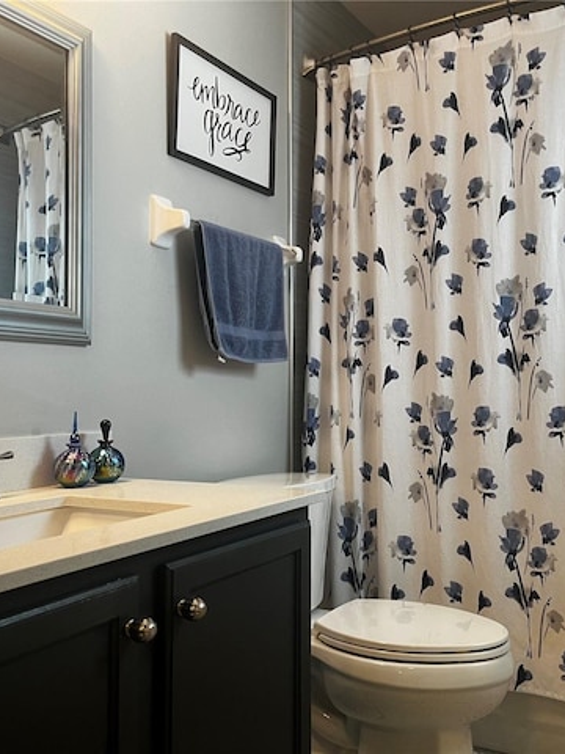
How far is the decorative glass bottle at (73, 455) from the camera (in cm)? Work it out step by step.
Edges: (73, 413), (92, 477)
Physical size ≈ 13.1 cm
Size in the image = √((92 - 73)² + (477 - 413)²) = 67 px
Focal length ≈ 740 px
Depth = focal length · physical size / size in the image = 740 · 13.1 / 67 = 144.7 cm
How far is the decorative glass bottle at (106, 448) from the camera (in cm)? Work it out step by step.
Edges: (103, 419), (110, 483)
Physical size ≈ 13.3 cm
Size in the image = √((110 - 103)² + (483 - 419)²) = 64 px
Depth = focal length · physical size / size in the image = 740 · 13.3 / 64 = 153.8 cm
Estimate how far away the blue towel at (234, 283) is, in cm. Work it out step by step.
Edges: (237, 231), (251, 364)
Physical size ≈ 35.8 cm
Size in the image = √((251 - 237)² + (364 - 231)²) = 134 px
Depth = focal length · physical size / size in the image = 740 · 35.8 / 134 = 197.7 cm
